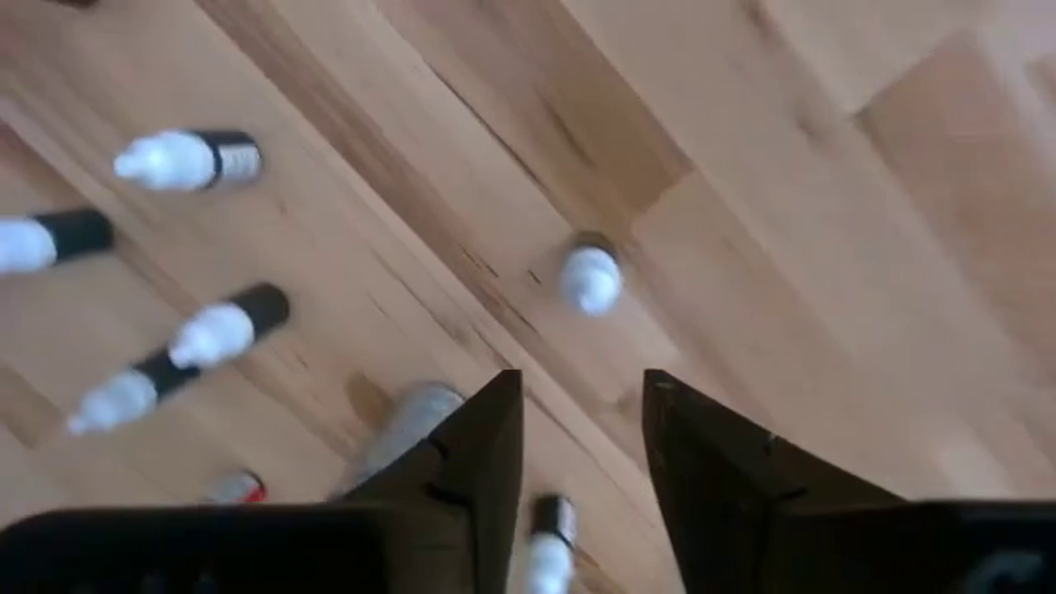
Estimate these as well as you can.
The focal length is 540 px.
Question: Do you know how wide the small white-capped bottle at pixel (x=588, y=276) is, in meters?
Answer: 0.018 m

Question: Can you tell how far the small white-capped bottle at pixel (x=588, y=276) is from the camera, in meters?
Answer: 0.146 m

